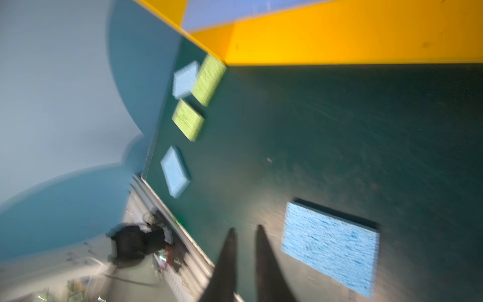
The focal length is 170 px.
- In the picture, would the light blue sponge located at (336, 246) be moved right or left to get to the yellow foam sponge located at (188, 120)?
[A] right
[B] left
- [B]
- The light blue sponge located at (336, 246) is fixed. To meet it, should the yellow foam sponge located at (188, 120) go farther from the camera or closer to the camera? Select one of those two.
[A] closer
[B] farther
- [A]
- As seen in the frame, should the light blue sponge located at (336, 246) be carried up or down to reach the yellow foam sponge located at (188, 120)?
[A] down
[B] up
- [B]
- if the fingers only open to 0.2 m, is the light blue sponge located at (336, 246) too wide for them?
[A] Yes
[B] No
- [B]
